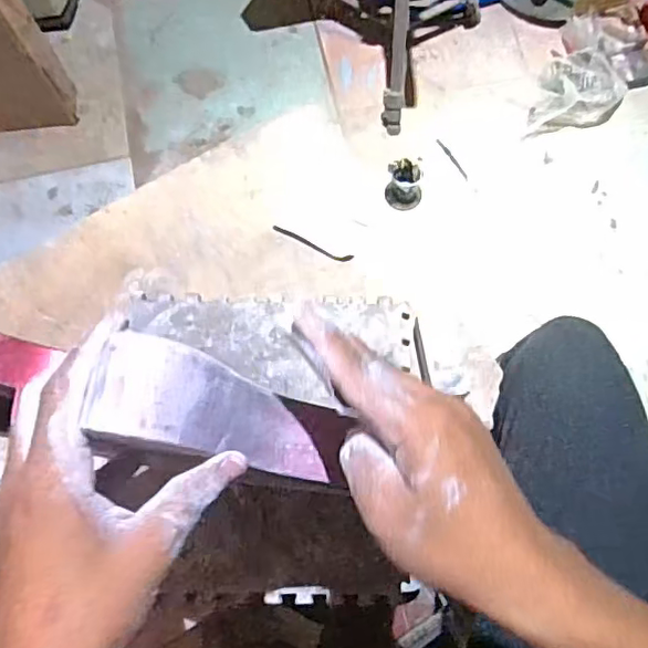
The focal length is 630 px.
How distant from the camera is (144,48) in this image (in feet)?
4.262

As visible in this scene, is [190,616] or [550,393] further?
[190,616]

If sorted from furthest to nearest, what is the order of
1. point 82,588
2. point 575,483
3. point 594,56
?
1. point 594,56
2. point 575,483
3. point 82,588

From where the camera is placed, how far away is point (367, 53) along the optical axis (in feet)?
4.185

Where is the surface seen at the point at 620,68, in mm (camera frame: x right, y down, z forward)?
(570, -490, 1174)

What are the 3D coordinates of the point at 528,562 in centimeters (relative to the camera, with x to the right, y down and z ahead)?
(8.7, 10.1, 26.2)

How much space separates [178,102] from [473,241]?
2.090ft

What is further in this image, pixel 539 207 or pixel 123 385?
pixel 539 207

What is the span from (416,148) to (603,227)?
379mm

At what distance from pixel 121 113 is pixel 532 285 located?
852 millimetres

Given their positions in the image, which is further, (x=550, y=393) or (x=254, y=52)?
(x=254, y=52)

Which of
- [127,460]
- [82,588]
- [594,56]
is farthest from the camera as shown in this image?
[594,56]

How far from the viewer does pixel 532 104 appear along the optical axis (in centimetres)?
119.4

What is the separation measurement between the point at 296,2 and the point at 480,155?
477 millimetres

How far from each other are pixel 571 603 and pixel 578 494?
0.278 m

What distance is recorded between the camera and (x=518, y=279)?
1147mm

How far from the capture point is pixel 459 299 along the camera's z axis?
1.163m

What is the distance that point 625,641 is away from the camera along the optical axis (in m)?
0.259

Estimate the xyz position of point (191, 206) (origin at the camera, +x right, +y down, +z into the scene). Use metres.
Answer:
(-0.149, -0.135, 0.741)

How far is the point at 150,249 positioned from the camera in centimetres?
72.6

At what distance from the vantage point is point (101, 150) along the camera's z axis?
4.045ft

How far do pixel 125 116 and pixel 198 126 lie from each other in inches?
5.69

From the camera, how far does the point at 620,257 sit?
112.2cm
